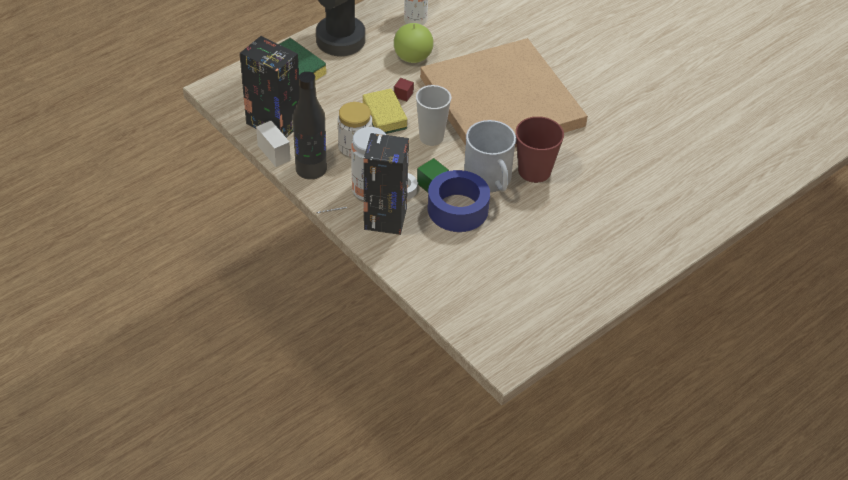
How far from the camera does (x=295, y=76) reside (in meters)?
2.470

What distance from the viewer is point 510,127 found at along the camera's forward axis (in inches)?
100.28

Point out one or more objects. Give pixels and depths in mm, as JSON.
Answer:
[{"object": "mug", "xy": [499, 149], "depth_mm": 2499}]

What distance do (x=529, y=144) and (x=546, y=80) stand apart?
0.670 ft

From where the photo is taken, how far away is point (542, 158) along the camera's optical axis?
242.7cm

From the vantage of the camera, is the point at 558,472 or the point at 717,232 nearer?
the point at 717,232

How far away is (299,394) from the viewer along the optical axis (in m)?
3.062

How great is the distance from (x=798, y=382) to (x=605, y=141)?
946 millimetres

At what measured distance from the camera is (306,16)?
399.6cm

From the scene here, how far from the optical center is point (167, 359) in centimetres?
311.7

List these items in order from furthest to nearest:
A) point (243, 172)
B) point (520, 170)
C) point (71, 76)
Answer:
point (71, 76)
point (243, 172)
point (520, 170)

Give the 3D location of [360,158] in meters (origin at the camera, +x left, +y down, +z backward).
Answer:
(0.115, -0.147, -2.358)

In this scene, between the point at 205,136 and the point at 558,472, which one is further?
the point at 205,136

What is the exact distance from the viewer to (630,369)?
3.142m

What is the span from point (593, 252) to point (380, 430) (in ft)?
2.810

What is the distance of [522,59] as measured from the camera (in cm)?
268.4

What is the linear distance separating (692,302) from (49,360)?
1.585m

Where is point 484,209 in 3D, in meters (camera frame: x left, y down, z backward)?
(-0.111, -0.056, -2.387)
